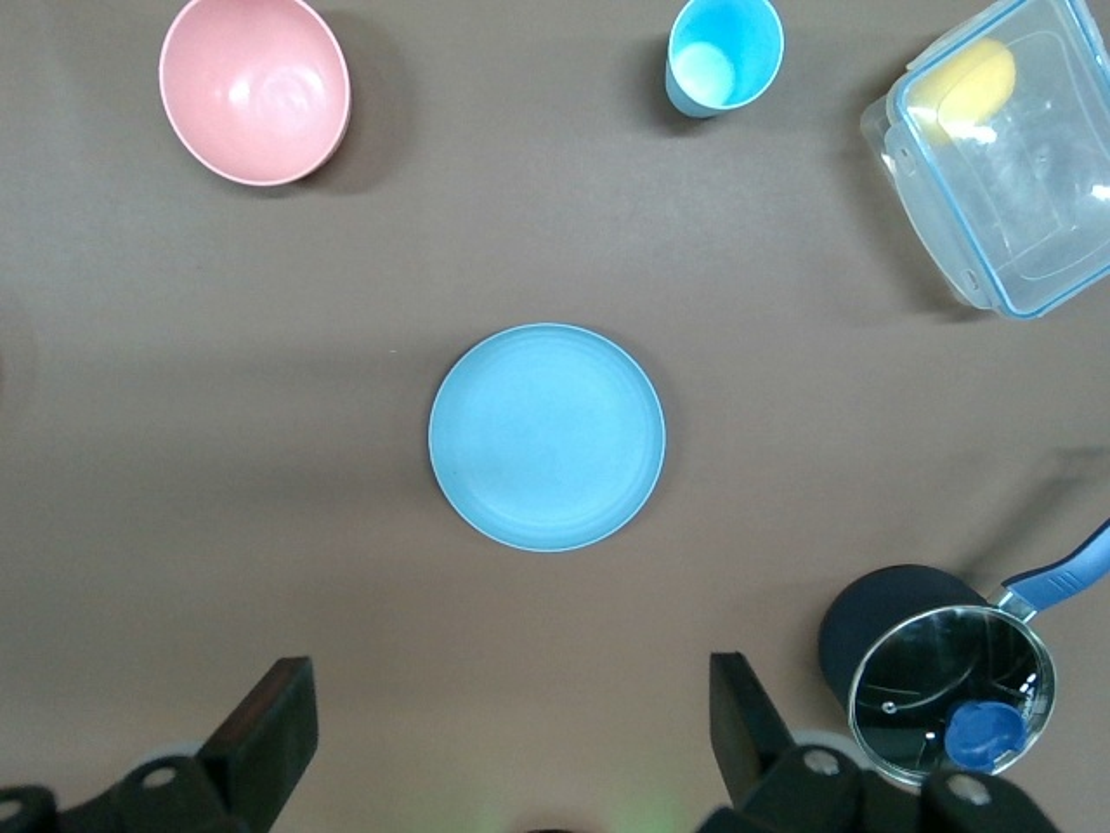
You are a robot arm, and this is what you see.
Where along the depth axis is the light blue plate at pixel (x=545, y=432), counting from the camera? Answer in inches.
About 23.0 inches.
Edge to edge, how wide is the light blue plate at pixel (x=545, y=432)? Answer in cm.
About 20.3 centimeters.
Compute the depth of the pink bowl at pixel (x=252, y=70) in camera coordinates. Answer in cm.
About 51.4 centimeters.
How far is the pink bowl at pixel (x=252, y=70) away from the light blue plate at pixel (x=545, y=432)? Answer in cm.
About 36.8 centimeters.
